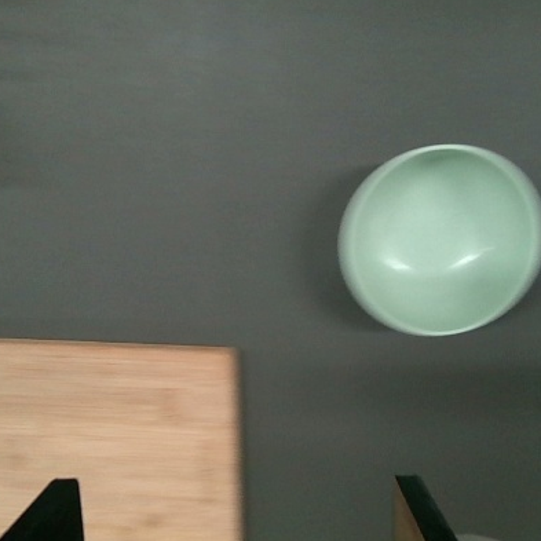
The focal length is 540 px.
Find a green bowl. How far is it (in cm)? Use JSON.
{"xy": [443, 227], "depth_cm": 41.2}
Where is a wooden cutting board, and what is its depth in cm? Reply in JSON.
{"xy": [0, 415], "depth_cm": 49.5}
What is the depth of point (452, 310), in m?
0.402
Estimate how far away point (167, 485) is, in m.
0.496
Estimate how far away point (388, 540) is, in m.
0.503
